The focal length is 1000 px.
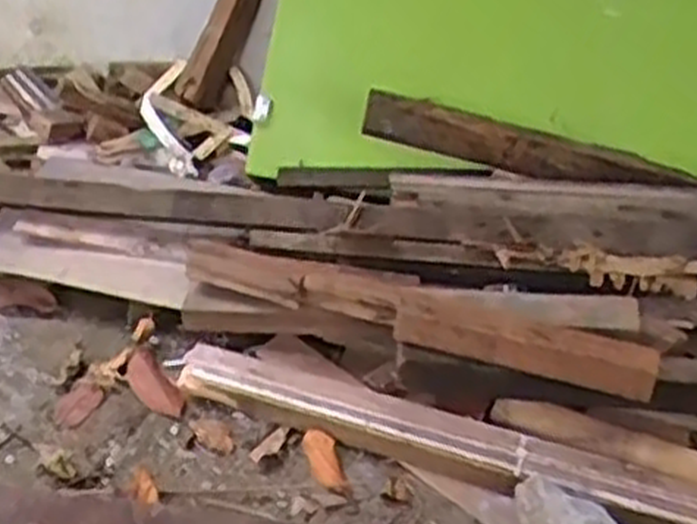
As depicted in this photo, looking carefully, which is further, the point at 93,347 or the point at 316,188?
the point at 316,188

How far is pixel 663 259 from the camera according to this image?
1223 millimetres

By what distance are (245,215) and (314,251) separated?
0.322ft

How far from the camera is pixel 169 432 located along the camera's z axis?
1.130m

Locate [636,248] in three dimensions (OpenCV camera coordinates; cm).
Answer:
(35.4, -1.6, 124.3)

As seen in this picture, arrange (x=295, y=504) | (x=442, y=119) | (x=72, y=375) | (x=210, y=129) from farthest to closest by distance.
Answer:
1. (x=210, y=129)
2. (x=442, y=119)
3. (x=72, y=375)
4. (x=295, y=504)

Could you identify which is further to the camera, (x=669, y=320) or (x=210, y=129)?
(x=210, y=129)

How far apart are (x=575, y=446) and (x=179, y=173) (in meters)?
0.718

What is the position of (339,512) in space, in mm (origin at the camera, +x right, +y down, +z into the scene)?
(-9, 273, 1070)

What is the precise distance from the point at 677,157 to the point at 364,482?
128.4 cm

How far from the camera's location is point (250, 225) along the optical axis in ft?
4.125

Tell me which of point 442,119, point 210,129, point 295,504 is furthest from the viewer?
point 210,129

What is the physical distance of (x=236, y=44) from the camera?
1596 millimetres

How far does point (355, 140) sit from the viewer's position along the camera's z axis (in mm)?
1451

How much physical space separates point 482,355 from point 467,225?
7.84 inches

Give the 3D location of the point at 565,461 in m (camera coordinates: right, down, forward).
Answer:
(0.244, 0.225, 1.120)

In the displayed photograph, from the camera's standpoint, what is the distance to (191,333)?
1.240 metres

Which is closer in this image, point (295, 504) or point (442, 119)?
point (295, 504)

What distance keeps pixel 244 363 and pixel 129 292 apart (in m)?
0.206

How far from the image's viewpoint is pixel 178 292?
1.247m

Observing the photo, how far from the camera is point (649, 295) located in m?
1.217

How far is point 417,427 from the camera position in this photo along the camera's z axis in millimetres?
1127

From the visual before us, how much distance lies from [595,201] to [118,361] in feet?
2.074
